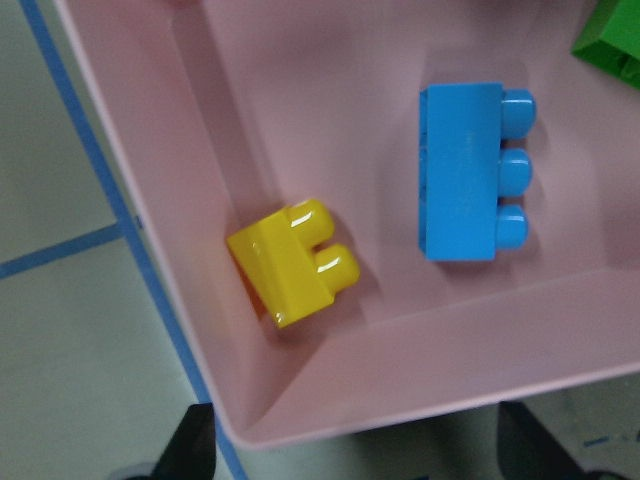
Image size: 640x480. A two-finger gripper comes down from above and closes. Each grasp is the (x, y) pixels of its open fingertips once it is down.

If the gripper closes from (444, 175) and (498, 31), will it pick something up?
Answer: No

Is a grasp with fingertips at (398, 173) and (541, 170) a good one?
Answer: Yes

